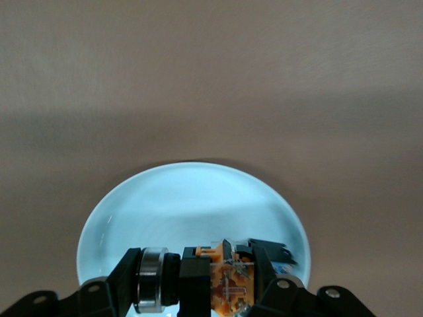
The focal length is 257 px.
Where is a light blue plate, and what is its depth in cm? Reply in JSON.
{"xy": [192, 198], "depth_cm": 20.5}
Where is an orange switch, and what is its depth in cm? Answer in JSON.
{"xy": [230, 288], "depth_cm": 13.9}
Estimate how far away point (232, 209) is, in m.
0.209
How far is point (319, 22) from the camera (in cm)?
17.7
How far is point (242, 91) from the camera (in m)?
0.188
